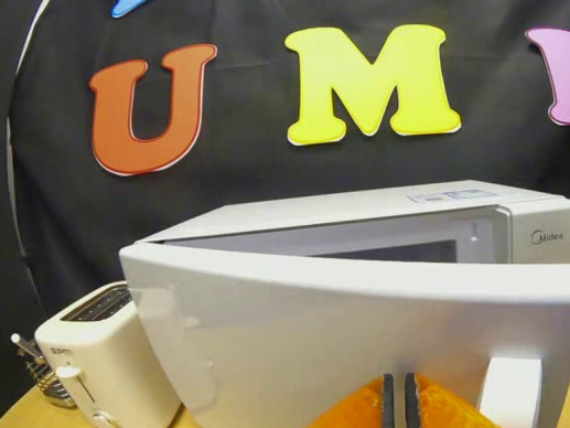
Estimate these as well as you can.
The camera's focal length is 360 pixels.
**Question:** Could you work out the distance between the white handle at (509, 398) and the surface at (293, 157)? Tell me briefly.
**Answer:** The straight-line distance between the white handle at (509, 398) and the surface at (293, 157) is 63.8 centimetres.

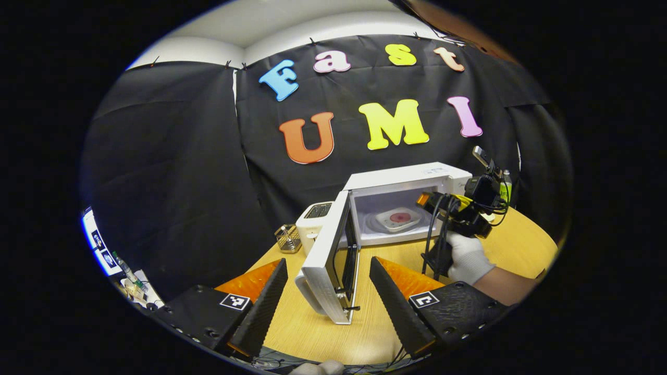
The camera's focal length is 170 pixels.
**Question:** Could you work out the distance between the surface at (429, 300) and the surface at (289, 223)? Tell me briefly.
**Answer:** The straight-line distance between the surface at (429, 300) and the surface at (289, 223) is 99.4 centimetres.

